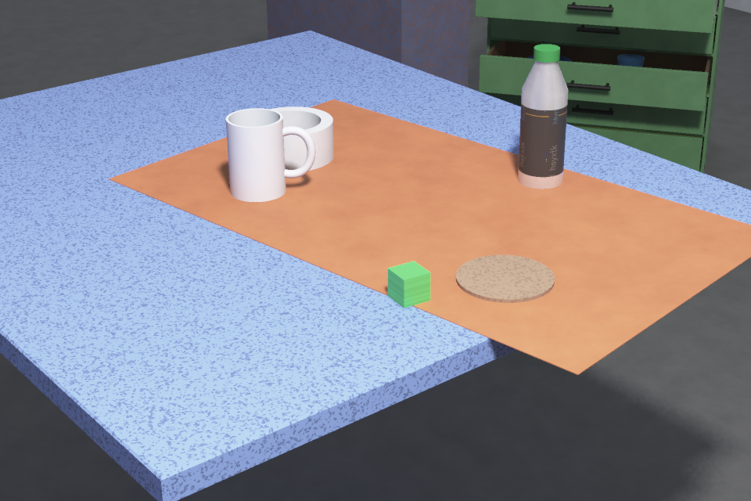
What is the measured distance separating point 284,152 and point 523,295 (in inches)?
16.73

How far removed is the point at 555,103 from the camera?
1.473 m

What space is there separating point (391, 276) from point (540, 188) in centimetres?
33.1

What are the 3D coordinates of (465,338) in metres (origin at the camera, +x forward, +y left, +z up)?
(1.198, -0.084, -0.083)

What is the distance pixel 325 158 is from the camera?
1587mm

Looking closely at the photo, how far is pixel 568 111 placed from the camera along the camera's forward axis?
326.9 cm

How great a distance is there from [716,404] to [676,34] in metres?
1.153

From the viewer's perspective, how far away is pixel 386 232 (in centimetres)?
141.1

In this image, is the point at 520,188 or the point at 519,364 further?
the point at 519,364

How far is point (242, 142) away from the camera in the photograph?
146.0 centimetres

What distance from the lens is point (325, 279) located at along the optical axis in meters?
1.310

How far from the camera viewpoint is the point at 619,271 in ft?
4.330

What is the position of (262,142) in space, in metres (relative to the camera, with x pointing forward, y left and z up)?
(1.459, 0.129, 0.124)

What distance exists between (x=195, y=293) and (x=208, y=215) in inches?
7.43

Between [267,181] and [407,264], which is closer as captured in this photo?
[407,264]

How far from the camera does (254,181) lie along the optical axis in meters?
1.478
